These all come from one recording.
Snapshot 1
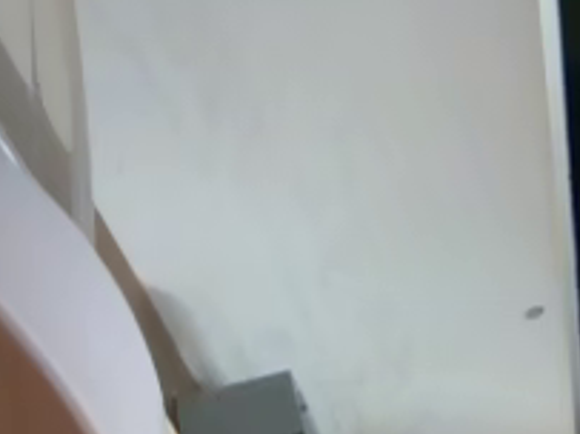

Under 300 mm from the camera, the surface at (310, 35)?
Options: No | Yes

No

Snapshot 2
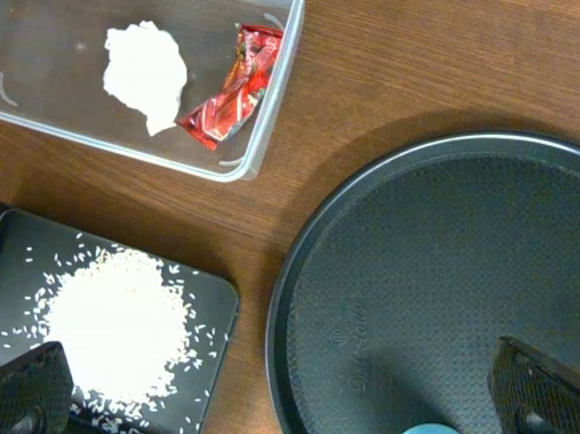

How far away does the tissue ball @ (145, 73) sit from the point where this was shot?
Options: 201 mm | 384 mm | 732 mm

384 mm

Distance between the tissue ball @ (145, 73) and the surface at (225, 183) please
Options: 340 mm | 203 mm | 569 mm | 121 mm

121 mm

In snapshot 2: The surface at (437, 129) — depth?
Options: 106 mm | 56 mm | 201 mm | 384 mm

384 mm

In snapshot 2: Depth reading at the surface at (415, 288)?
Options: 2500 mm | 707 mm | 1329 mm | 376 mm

376 mm

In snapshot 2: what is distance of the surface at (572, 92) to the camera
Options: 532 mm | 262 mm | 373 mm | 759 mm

373 mm

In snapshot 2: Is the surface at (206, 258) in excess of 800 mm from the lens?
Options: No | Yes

No

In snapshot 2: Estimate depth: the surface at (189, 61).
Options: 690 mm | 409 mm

409 mm

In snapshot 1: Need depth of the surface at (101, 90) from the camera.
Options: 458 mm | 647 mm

647 mm

